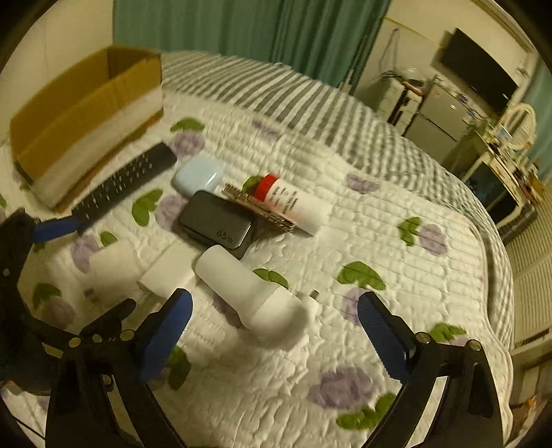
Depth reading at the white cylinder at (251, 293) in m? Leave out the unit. 0.143
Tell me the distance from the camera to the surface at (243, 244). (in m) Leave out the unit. 0.182
